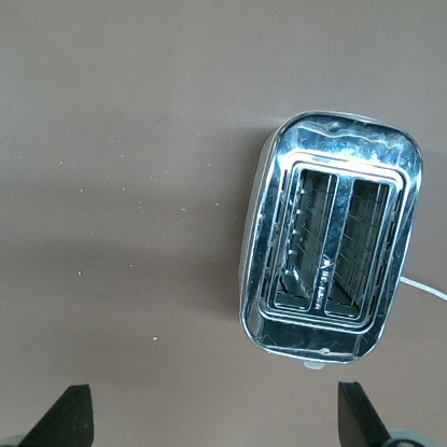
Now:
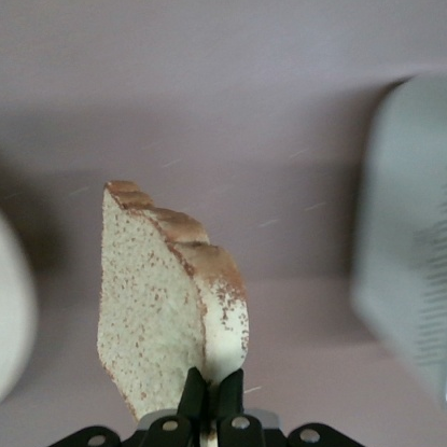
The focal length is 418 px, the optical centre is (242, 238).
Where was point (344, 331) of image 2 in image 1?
[230, 307]
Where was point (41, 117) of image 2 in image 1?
[48, 113]
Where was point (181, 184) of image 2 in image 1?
[126, 171]
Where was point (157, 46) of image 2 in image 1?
[125, 82]
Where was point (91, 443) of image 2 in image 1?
on the gripper
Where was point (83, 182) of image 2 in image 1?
[64, 157]
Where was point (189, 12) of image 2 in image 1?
[148, 65]
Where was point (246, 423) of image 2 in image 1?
on the gripper
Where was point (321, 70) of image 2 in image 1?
[229, 112]
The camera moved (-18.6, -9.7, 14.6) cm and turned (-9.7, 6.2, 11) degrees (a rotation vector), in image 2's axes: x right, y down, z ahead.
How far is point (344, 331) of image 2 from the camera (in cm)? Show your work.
In image 1: (230, 307)
Lens distortion: small
Corrected for the turn = (230, 307) rotated by (9.7, -6.2, -11) degrees = (192, 242)
Parallax in x = 192 − 344 = -152 px
Pixels from centre = 192 − 242 = -50 px
Depth = (focal length × move right − pixels from centre × move ahead) / parallax = (418 × (-18.6) − (-50) × 14.6) / (-152) = (-7774.8 − (-730)) / (-152) = -7044.8 / (-152) = 46.3 cm
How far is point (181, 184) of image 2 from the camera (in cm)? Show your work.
In image 1: (126, 171)
Lens distortion: small
Corrected for the turn = (126, 171) rotated by (9.7, -6.2, -11) degrees = (51, 122)
Parallax in x = 51 − 181 = -130 px
Pixels from centre = 51 − 242 = -191 px
Depth = (focal length × move right − pixels from centre × move ahead) / parallax = (418 × (-18.6) − (-191) × 14.6) / (-130) = (-7774.8 − (-2788.6)) / (-130) = -4986.2 / (-130) = 38.4 cm
